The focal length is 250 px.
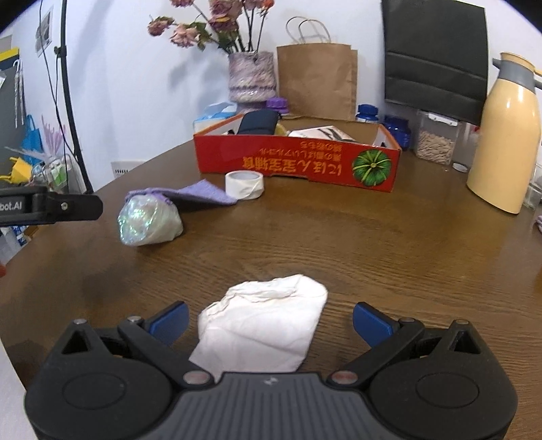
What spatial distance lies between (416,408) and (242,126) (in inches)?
18.32

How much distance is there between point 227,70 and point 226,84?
0.05 m

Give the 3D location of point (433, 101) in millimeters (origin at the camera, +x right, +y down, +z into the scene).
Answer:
(362, -320, 412)

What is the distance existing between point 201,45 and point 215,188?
1.546ft

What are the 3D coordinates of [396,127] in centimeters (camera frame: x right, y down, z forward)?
(31.0, -29.1, 52.6)

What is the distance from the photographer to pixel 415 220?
0.958 feet

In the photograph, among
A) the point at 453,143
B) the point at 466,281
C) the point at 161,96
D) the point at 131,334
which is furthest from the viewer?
the point at 161,96

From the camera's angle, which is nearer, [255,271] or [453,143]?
[255,271]

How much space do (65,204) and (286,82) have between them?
63.8 centimetres

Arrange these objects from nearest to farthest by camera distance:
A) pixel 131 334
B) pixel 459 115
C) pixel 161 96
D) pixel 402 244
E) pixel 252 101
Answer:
pixel 131 334 → pixel 402 244 → pixel 459 115 → pixel 252 101 → pixel 161 96

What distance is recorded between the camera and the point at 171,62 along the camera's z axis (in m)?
0.69

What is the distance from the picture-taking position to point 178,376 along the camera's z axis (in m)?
0.06

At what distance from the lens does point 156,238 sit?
0.24 meters

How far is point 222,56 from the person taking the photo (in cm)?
63.0

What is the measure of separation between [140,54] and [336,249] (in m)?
1.07

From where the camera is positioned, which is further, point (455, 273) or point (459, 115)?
point (459, 115)

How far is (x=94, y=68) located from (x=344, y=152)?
52.34 inches

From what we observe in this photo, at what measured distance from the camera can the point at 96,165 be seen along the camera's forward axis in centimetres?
118.6

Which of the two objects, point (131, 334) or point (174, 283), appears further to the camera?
point (174, 283)

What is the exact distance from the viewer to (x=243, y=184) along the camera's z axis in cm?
31.4

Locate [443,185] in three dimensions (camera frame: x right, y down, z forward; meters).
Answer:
(0.327, -0.113, 0.391)

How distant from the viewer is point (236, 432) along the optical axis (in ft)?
0.12

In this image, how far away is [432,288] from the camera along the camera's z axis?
0.653 ft
